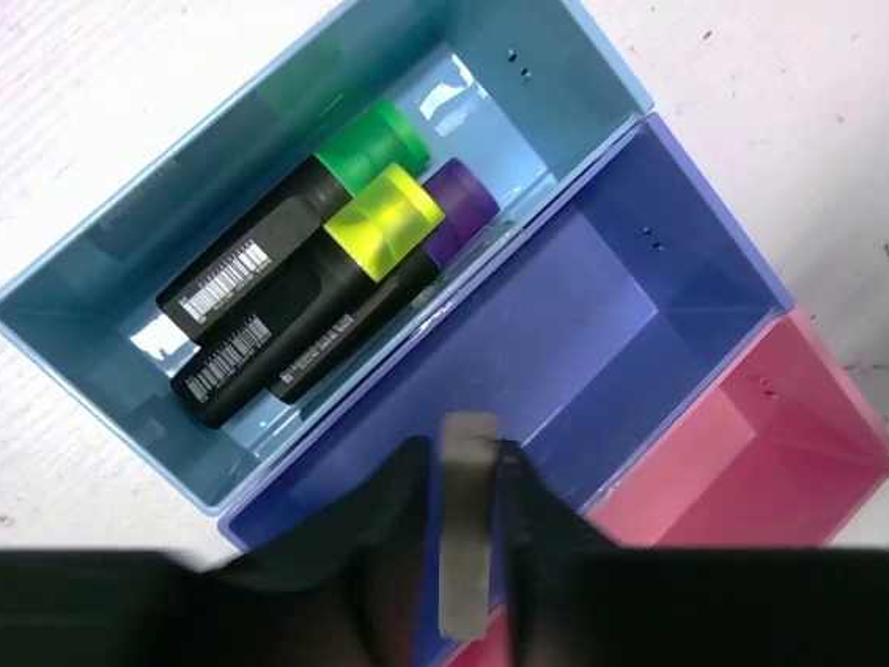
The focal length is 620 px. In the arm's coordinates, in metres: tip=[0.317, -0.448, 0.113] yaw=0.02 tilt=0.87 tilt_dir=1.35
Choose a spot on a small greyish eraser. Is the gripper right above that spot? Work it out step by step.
Small greyish eraser: pixel (469, 527)
Where the gripper would land: (461, 452)
Offset right in the picture ≈ -0.001 m
Offset up in the picture ≈ -0.014 m
Picture right, in the arm's axes = (cos(yaw), sin(yaw)) = (cos(0.02), sin(0.02)) = (1.000, 0.020)
Picture up, in the arm's axes = (-sin(yaw), cos(yaw)) = (-0.020, 1.000)
Move = offset right · picture right + offset up · picture up = -0.001 · (1.000, 0.020) + (-0.014) · (-0.020, 1.000) = (-0.001, -0.014) m
Target = tip + move = (0.317, -0.448) + (-0.001, -0.014) = (0.316, -0.462) m
Distance to move = √((-0.001)² + (-0.014)²) = 0.014 m
Lined up (within 0.02 m)? 0.014 < 0.02, so yes
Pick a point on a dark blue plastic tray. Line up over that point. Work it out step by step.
Dark blue plastic tray: pixel (622, 315)
Where the gripper would land: (461, 452)
Offset right in the picture ≈ 0.089 m
Offset up in the picture ≈ 0.039 m
Picture right, in the arm's axes = (cos(yaw), sin(yaw)) = (cos(0.02), sin(0.02)) = (1.000, 0.020)
Picture up, in the arm's axes = (-sin(yaw), cos(yaw)) = (-0.020, 1.000)
Move = offset right · picture right + offset up · picture up = 0.089 · (1.000, 0.020) + 0.039 · (-0.020, 1.000) = (0.088, 0.041) m
Target = tip + move = (0.317, -0.448) + (0.088, 0.041) = (0.405, -0.407) m
Distance to move = √(0.088² + 0.041²) = 0.097 m
Lined up already (within 0.02 m)? 0.097 ≥ 0.02, so no
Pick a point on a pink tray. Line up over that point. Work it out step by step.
Pink tray: pixel (779, 456)
Where the gripper would land: (461, 452)
Offset right in the picture ≈ 0.153 m
Offset up in the picture ≈ -0.020 m
Picture right, in the arm's axes = (cos(yaw), sin(yaw)) = (cos(0.02), sin(0.02)) = (1.000, 0.020)
Picture up, in the arm's axes = (-sin(yaw), cos(yaw)) = (-0.020, 1.000)
Move = offset right · picture right + offset up · picture up = 0.153 · (1.000, 0.020) + (-0.020) · (-0.020, 1.000) = (0.153, -0.017) m
Target = tip + move = (0.317, -0.448) + (0.153, -0.017) = (0.470, -0.465) m
Distance to move = √(0.153² + (-0.017)²) = 0.154 m
Lined up already (within 0.02 m)? 0.154 ≥ 0.02, so no
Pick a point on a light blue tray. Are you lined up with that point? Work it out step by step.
Light blue tray: pixel (87, 315)
Where the gripper would land: (461, 452)
Offset right in the picture ≈ -0.102 m
Offset up in the picture ≈ 0.035 m
Picture right, in the arm's axes = (cos(yaw), sin(yaw)) = (cos(0.02), sin(0.02)) = (1.000, 0.020)
Picture up, in the arm's axes = (-sin(yaw), cos(yaw)) = (-0.020, 1.000)
Move = offset right · picture right + offset up · picture up = -0.102 · (1.000, 0.020) + 0.035 · (-0.020, 1.000) = (-0.103, 0.033) m
Target = tip + move = (0.317, -0.448) + (-0.103, 0.033) = (0.214, -0.415) m
Distance to move = √((-0.103)² + 0.033²) = 0.108 m
Lined up (within 0.02 m)? 0.108 ≥ 0.02, so no
